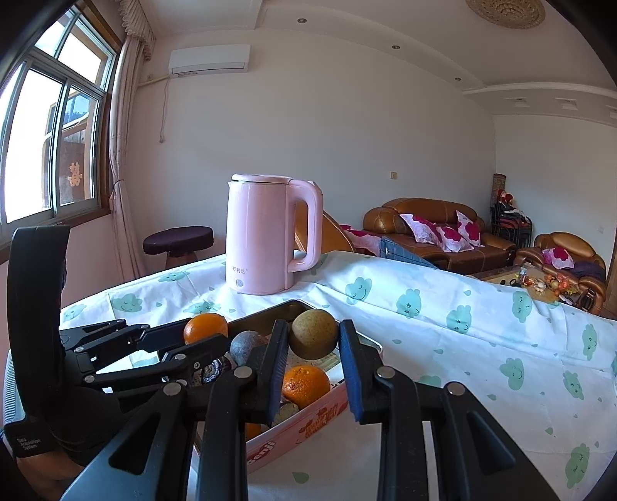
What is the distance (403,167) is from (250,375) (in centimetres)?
298.7

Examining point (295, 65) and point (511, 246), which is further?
point (511, 246)

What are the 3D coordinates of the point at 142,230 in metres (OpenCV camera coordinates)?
(-1.634, -0.342, 1.849)

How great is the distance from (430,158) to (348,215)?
1.482 m

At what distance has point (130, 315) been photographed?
0.306 metres

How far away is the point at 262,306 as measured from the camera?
390mm

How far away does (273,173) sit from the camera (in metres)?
2.146

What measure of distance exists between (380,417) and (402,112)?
10.456 ft

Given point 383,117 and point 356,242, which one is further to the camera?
point 383,117

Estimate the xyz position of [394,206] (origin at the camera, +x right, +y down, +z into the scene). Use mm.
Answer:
(919, -653, 2459)

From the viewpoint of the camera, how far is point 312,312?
11.8cm

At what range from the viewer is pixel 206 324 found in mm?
167

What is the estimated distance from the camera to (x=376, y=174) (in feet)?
8.121

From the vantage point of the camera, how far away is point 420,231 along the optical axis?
2067mm

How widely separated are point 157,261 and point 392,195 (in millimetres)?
2627

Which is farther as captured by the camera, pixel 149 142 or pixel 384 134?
pixel 384 134

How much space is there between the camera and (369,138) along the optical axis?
2323mm

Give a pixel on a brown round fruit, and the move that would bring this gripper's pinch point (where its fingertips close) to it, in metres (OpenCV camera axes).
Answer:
(313, 333), offset (0.000, -0.004, -0.020)
